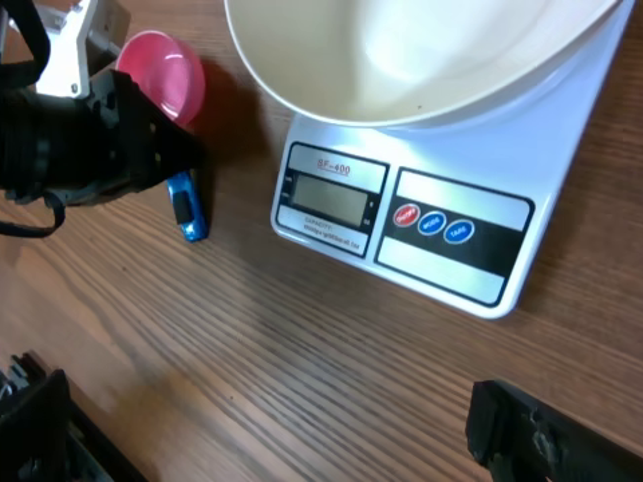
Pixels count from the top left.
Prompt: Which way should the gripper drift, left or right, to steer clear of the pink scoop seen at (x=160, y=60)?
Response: right

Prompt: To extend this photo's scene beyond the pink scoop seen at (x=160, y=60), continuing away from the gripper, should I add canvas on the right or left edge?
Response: left

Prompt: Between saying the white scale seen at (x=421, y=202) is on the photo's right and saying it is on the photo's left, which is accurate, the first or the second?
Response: the first

